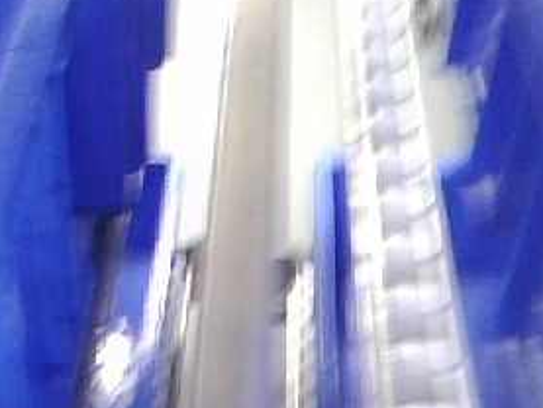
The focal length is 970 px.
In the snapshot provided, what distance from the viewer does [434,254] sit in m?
0.526

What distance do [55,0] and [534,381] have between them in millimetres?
262

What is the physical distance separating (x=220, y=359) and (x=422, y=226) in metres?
0.171

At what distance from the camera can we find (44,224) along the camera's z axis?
360 mm

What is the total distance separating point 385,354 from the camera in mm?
463

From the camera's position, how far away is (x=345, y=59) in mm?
707

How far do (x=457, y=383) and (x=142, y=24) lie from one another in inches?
8.52

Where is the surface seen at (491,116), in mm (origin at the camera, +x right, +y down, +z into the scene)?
(111, -44, 518)

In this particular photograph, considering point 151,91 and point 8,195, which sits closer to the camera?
point 8,195

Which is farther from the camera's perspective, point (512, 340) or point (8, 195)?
point (512, 340)

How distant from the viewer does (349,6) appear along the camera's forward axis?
0.763m

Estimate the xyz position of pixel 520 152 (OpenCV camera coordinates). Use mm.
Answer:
(110, -22, 453)

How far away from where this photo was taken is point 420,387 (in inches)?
17.54

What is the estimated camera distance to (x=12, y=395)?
0.329 m

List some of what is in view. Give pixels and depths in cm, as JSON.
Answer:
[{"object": "grey rail", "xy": [236, 183], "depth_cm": 53.5}]

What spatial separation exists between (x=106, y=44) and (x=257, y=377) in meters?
0.163

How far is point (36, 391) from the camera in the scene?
1.257ft
